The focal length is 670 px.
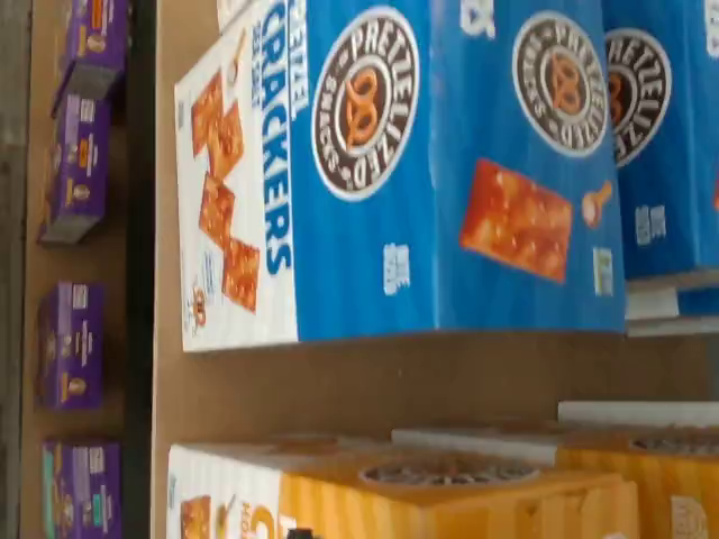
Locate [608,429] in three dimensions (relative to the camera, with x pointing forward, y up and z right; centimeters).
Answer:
(32.9, -7.1, 11.6)

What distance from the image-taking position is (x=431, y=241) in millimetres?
170

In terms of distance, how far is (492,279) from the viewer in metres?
0.172

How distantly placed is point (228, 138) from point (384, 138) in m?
0.118

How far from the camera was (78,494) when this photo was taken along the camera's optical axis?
0.723 meters

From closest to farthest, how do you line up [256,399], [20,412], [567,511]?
[567,511] → [256,399] → [20,412]

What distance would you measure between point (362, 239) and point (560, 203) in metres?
0.057

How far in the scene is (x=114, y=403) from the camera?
0.942 meters

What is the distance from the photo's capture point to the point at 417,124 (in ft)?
0.592

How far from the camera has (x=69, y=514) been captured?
2.421 ft

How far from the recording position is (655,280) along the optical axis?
253mm

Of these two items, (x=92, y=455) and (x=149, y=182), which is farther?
(x=92, y=455)

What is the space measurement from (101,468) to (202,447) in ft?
1.613

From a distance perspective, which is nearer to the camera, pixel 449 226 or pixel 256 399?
pixel 449 226

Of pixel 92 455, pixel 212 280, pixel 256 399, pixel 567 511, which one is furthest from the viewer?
pixel 92 455

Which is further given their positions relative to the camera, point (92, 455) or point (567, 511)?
point (92, 455)

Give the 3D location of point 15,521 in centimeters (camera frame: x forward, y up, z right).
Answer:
(92.3, -32.5, -48.0)

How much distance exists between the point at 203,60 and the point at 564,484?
0.250m

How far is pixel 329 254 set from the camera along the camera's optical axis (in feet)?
0.705

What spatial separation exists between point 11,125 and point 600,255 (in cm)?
101.1

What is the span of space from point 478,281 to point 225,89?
175mm

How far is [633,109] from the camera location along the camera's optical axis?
0.257 meters

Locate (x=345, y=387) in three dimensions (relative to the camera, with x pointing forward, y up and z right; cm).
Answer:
(38.7, -6.1, -1.4)
